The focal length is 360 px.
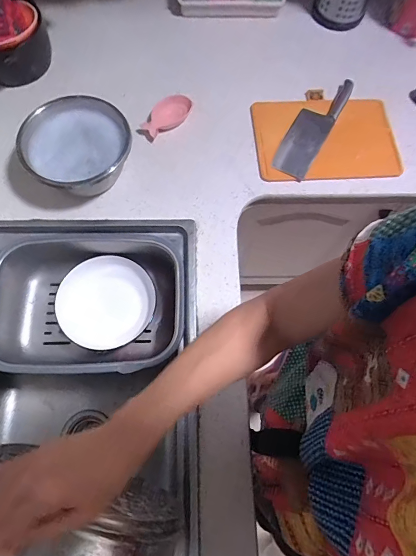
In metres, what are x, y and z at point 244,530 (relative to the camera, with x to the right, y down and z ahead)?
(0.053, 0.371, 0.522)

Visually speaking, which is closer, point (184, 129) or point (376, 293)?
point (376, 293)

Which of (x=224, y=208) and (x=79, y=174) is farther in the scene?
(x=224, y=208)

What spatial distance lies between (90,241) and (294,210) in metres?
0.48

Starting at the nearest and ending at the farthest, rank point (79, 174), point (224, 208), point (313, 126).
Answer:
point (79, 174), point (224, 208), point (313, 126)

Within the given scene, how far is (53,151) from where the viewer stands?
24.74 inches

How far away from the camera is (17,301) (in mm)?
691

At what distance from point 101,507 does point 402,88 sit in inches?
47.26

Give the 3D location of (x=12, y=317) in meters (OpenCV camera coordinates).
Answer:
(-0.372, 0.075, 0.677)

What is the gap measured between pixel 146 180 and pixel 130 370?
365 millimetres

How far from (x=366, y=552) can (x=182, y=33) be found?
1076 mm

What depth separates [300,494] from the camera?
424 mm

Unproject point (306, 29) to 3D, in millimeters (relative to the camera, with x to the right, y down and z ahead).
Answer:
(238, -601, 861)

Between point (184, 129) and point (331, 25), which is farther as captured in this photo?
point (331, 25)

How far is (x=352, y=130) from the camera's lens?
0.73 meters

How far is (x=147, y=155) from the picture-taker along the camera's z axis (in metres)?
0.73

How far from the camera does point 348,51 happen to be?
3.068 feet

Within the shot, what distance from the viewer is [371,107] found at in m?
0.77

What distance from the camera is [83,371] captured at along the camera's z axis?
580mm

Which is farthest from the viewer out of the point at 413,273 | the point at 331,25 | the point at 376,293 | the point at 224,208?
the point at 331,25

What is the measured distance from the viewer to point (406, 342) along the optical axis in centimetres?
25.4

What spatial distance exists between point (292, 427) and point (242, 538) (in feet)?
0.71

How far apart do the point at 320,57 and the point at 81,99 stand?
25.58 inches
